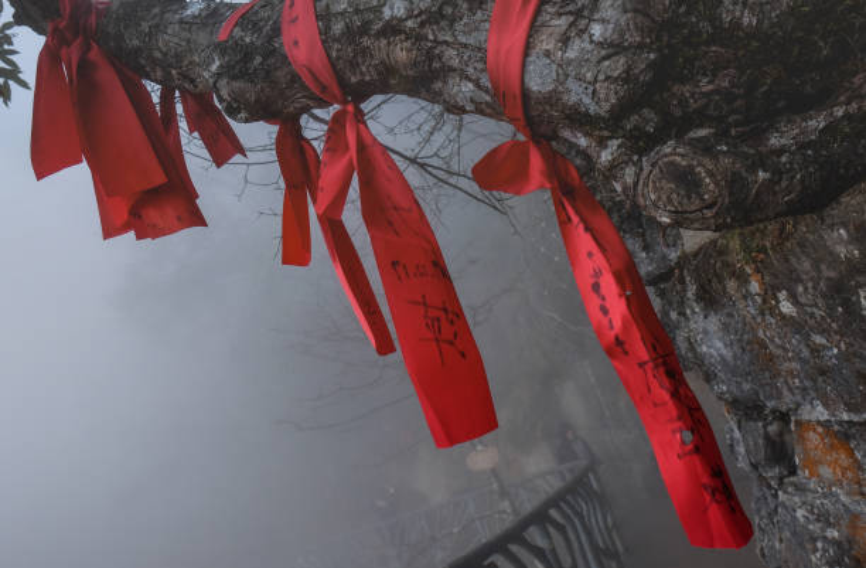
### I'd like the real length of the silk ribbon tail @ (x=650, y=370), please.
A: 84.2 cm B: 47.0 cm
B: 47.0 cm

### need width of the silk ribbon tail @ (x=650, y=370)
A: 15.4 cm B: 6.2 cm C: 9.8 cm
B: 6.2 cm

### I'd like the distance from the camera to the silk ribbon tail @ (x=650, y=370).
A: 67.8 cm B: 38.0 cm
A: 67.8 cm

